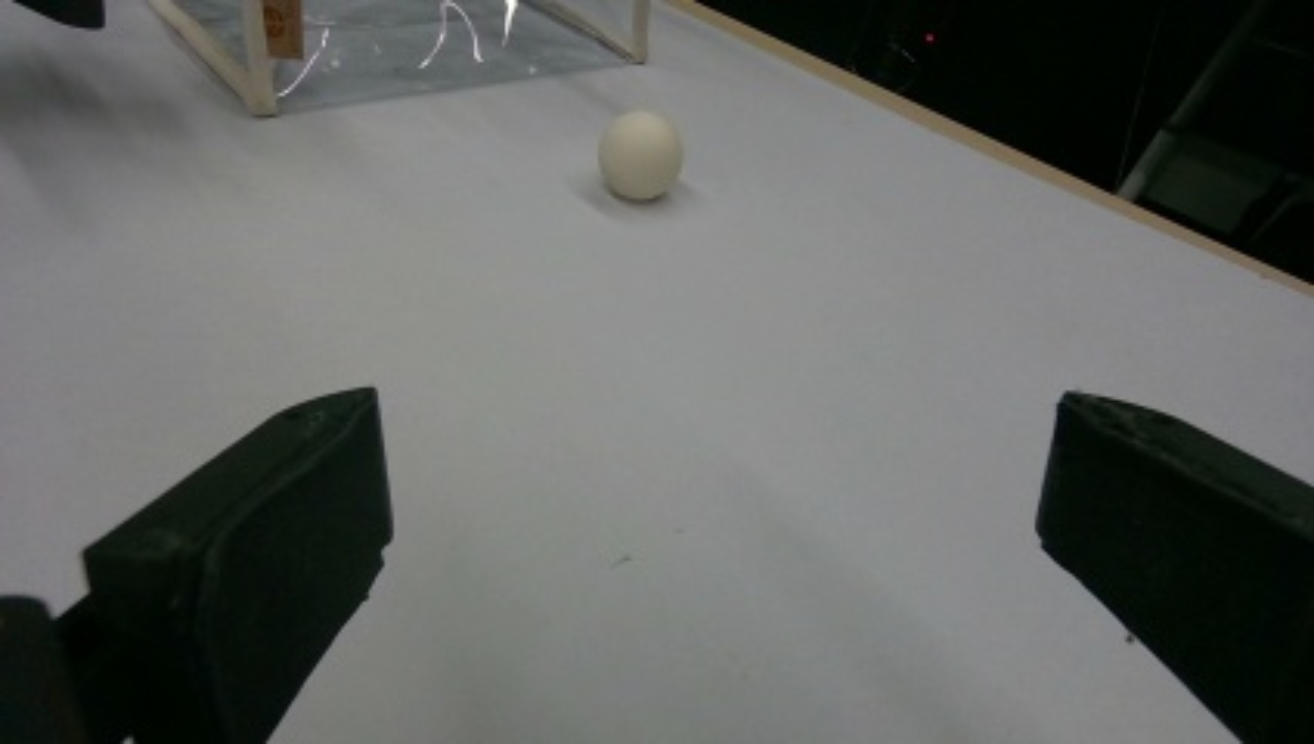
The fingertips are 82mm off the table.
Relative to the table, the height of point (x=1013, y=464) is 0mm.
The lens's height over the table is 162mm.
